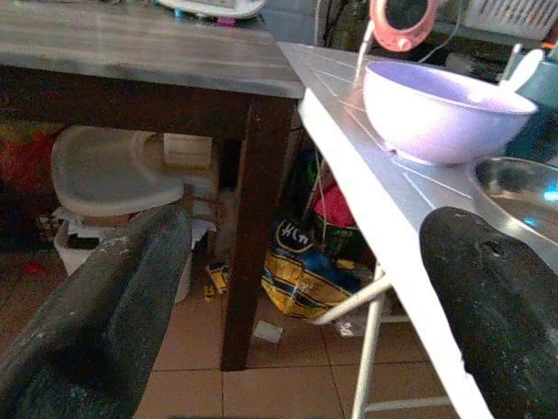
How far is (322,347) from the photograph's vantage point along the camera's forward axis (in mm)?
950

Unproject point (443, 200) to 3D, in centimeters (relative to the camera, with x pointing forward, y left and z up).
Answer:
(26.0, -11.6, 0.6)

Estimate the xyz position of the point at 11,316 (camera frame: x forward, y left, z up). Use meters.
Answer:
(0.883, 0.635, -0.254)

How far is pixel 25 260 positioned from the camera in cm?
101.1

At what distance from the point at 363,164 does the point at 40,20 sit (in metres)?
0.521

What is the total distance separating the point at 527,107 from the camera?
0.299m

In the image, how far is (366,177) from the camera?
0.287 meters

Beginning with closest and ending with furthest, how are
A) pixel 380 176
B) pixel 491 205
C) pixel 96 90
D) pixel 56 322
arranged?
1. pixel 56 322
2. pixel 491 205
3. pixel 380 176
4. pixel 96 90

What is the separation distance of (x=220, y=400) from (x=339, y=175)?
678 millimetres

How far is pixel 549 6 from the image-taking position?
29.54 inches

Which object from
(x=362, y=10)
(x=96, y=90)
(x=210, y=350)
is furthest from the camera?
(x=210, y=350)

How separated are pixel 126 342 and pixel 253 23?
0.851 meters

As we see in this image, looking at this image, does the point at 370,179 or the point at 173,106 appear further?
the point at 173,106

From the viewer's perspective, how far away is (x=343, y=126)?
0.362 meters

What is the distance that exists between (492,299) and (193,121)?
0.465 m

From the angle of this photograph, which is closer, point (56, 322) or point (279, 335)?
point (56, 322)

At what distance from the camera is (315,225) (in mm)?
999

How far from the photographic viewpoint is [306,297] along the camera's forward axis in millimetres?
886

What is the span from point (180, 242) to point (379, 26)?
75.7cm

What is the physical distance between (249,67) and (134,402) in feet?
1.611

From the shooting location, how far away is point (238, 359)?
2.743 ft

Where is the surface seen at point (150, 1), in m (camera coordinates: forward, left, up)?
(0.789, 0.276, 0.447)

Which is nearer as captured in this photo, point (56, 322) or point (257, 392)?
point (56, 322)
